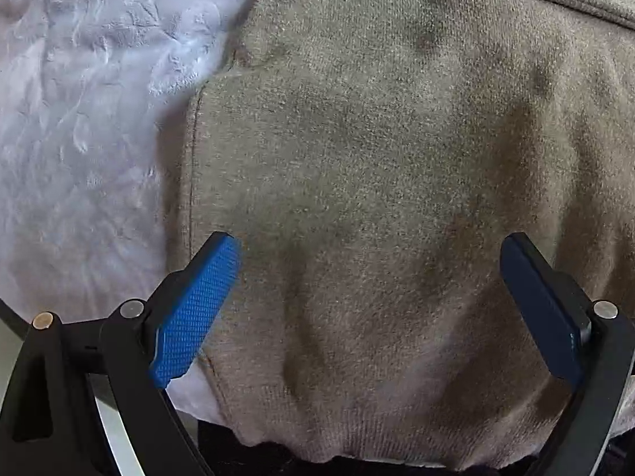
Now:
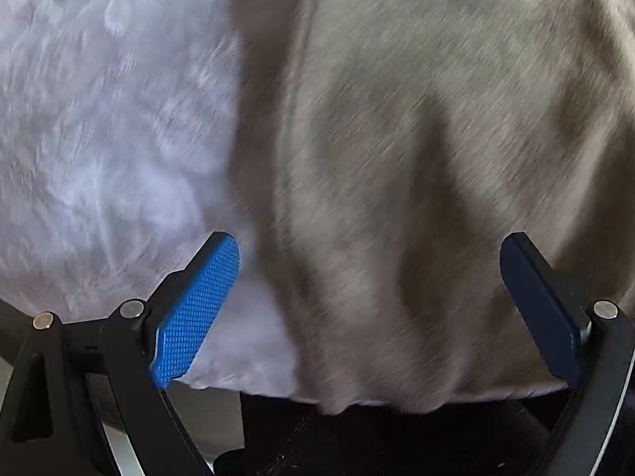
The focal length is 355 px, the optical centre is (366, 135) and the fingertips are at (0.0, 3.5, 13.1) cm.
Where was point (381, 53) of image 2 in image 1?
[262, 197]
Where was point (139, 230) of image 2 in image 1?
[111, 298]
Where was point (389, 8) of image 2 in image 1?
[267, 157]
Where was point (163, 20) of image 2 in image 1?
[112, 143]
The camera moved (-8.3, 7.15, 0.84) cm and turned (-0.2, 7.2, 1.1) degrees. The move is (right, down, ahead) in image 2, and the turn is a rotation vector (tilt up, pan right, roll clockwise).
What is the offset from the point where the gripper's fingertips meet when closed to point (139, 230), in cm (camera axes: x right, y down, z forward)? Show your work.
In image 1: (111, 298)
Lens distortion: too large to triangulate
Depth ≈ 15.0 cm
Right of the camera ≈ -11.6 cm
Down from the camera ≈ 4.8 cm
Offset = (right, down, depth) - fingertips = (-11.6, 4.8, 15.0) - (0.0, 3.5, 13.1) = (-11.6, 1.3, 1.9) cm
Would closing now pinch that exact spot? no
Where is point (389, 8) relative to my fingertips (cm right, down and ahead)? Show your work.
In image 1: (267, 157)
Lens distortion: small
With the camera's turn undone = (267, 157) rotated by (0.2, -7.2, -1.1) degrees = (217, 159)
Shift in x = 217 - 389 = -172 px
Pixels from centre = 217 - 366 = -149 px
Depth = (focal length · move right - pixels from centre · move ahead) / shift = (355 · (-8.3) - (-149) · 0.84) / (-172) = (-2946.5 - (-125.16)) / (-172) = -2821.34 / (-172) = 16.4 cm
Right of the camera ≈ 1.1 cm
Down from the camera ≈ -6.1 cm
Offset = (right, down, depth) - fingertips = (1.1, -6.1, 16.4) - (0.0, 3.5, 13.1) = (1.1, -9.6, 3.3) cm
Would closing now pinch that exact spot? no
